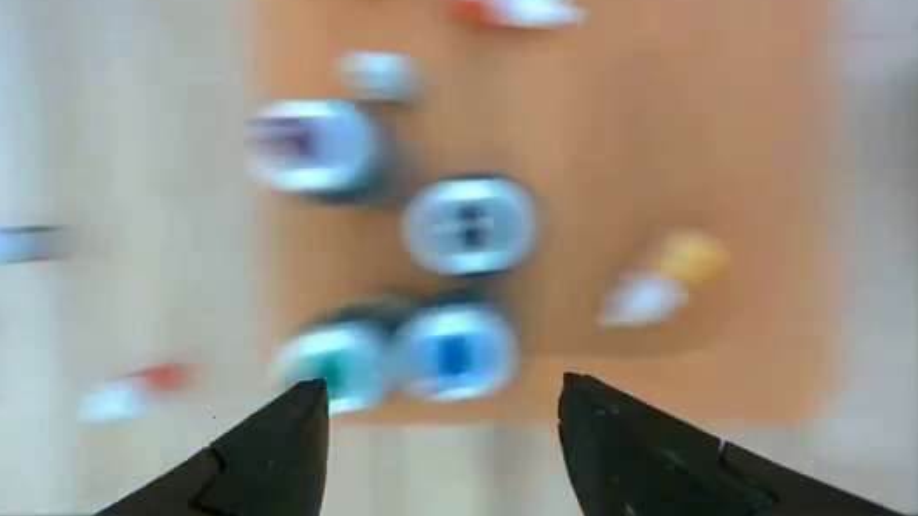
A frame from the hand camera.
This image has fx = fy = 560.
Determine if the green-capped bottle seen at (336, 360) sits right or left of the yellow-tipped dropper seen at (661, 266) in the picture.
Left.
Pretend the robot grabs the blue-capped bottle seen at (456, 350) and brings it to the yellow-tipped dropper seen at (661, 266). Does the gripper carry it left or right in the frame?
Right.
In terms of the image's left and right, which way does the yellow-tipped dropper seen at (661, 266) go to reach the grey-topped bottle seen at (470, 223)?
Left.
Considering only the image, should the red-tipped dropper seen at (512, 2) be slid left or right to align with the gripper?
Left.
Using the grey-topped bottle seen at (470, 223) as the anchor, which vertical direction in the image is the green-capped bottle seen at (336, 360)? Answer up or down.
Down.
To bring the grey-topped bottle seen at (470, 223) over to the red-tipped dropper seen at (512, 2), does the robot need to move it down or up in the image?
Up.
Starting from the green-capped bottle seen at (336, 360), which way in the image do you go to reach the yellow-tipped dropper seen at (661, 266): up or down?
Up.
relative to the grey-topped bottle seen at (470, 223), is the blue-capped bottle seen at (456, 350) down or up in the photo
Down.
